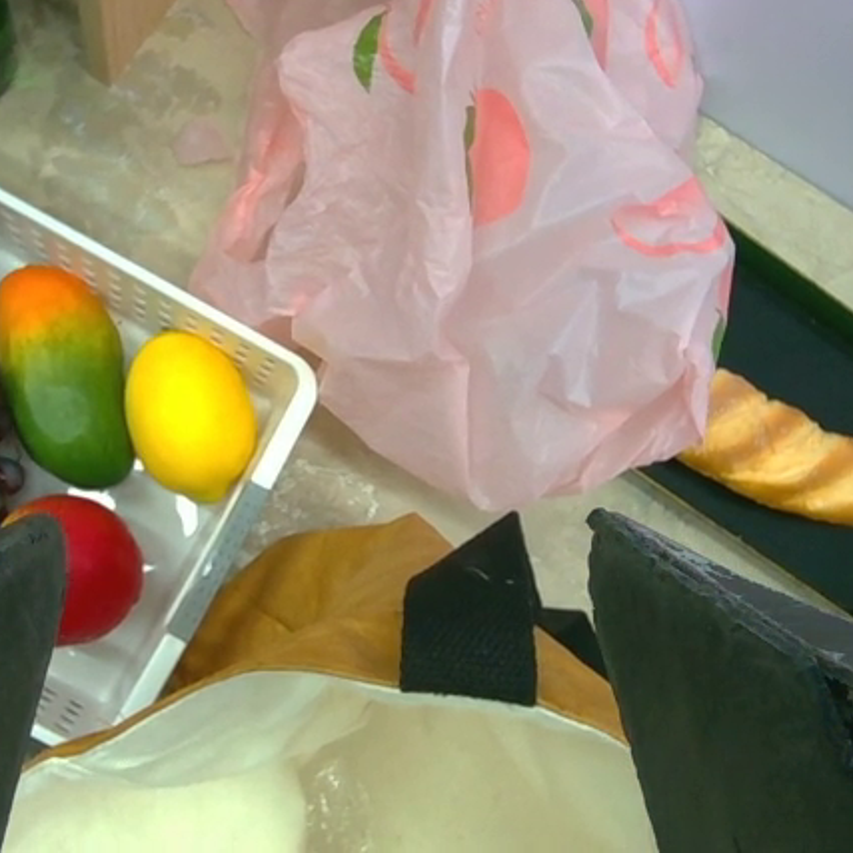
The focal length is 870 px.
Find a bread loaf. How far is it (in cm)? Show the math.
Location: (790, 464)
Endpoints: (771, 506), (815, 423)
Size in pixels = sqrt((815 - 771)^2 + (506 - 423)^2) = 94 px
Physical size ≈ 5.8 cm
Depth = focal length * physical size / size in pixels = 870 * 5.8 / 94 = 53.7 cm
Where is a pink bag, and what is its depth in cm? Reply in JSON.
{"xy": [472, 242], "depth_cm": 37.0}
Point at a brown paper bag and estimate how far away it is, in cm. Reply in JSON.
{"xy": [412, 748], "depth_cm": 47.8}
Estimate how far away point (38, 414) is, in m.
0.434
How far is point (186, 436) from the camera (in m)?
0.438
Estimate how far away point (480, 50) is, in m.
0.376
